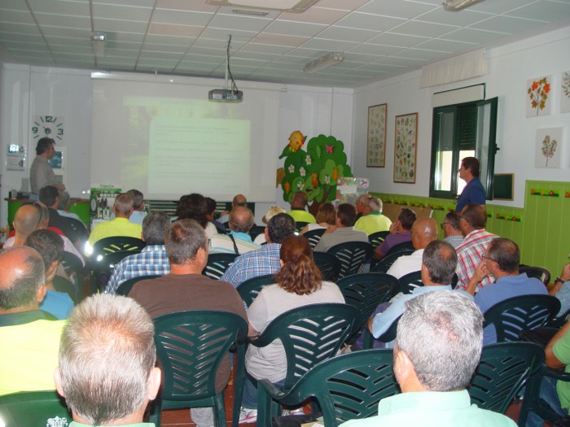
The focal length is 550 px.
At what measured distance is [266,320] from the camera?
276 centimetres

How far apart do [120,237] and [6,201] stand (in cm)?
554

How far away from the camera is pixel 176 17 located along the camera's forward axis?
606cm

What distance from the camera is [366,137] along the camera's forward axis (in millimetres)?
10570

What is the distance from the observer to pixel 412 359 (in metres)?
1.36

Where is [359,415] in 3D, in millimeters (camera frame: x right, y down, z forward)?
(278, 754, 2070)

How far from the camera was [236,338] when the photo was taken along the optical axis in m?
2.51

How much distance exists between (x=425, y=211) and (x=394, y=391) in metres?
6.71

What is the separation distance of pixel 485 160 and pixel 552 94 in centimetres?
123

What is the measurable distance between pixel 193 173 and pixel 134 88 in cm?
170

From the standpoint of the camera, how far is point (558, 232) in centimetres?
608

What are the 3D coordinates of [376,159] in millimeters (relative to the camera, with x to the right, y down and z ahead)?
(1681, -986, 10180)

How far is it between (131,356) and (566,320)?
9.01 ft

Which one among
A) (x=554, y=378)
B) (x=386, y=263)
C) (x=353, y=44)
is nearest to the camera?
(x=554, y=378)

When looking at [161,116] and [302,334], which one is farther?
[161,116]

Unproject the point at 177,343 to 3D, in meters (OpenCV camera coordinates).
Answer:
(-0.47, 0.57, 2.41)

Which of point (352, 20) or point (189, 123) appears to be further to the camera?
point (189, 123)

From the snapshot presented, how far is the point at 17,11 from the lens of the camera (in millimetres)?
6023

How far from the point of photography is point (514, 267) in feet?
10.5

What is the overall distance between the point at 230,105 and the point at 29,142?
136 inches

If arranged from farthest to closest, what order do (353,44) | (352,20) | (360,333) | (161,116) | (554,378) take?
(161,116)
(353,44)
(352,20)
(360,333)
(554,378)

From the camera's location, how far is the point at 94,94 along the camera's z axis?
8953 millimetres

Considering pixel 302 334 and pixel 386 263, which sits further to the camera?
pixel 386 263
